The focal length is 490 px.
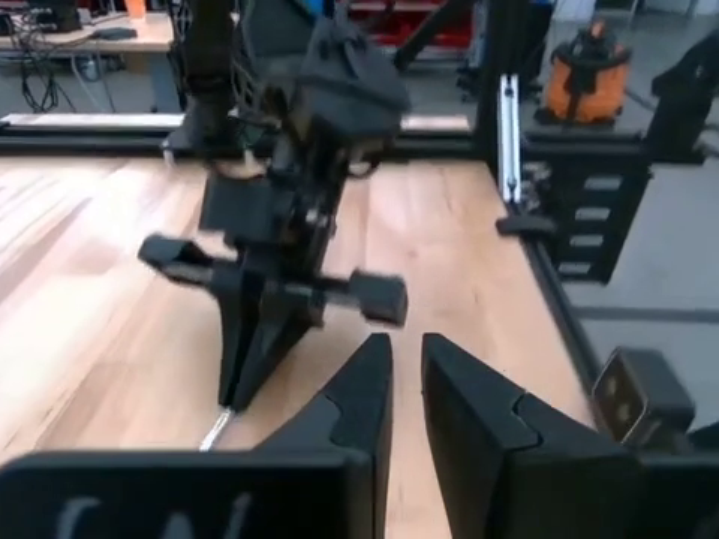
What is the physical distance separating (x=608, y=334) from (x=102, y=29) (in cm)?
208.2

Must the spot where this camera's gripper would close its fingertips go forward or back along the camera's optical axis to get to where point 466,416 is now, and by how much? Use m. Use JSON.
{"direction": "back", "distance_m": 0.037}

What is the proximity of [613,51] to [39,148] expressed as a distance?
3303 mm

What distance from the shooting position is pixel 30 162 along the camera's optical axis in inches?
25.02

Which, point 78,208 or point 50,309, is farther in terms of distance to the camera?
point 78,208

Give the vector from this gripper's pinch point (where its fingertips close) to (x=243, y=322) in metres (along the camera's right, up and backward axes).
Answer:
(-0.085, -0.014, -0.201)

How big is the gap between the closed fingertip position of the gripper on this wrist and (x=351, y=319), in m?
0.27

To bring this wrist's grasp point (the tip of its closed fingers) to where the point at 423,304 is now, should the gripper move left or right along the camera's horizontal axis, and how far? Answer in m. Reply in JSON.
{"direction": "right", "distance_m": 0.041}

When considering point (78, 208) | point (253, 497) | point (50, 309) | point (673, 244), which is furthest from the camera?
point (673, 244)

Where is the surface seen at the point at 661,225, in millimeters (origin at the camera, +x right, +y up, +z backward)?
(1361, 199, -2163)

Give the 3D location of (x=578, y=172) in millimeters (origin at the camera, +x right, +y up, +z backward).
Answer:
(283, 125, -623)

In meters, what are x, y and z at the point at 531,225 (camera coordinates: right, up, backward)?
(0.169, 0.044, -0.478)

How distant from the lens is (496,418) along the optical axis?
67 mm

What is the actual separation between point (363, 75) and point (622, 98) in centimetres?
339.0

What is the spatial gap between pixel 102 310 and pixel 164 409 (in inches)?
5.03

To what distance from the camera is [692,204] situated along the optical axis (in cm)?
233.3

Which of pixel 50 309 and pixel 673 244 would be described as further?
pixel 673 244

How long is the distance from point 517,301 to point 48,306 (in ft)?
1.25

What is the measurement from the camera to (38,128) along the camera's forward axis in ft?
2.26

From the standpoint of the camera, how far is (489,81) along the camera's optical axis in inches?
22.91

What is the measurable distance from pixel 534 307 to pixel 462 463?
1.107 feet

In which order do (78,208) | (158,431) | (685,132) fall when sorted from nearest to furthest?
(158,431) < (78,208) < (685,132)

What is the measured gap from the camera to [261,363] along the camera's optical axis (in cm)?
31.0

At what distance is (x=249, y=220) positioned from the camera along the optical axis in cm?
27.7

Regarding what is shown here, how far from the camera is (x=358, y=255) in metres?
0.45

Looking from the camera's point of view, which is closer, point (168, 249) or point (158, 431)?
point (158, 431)

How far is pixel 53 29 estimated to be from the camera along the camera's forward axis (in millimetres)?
1750
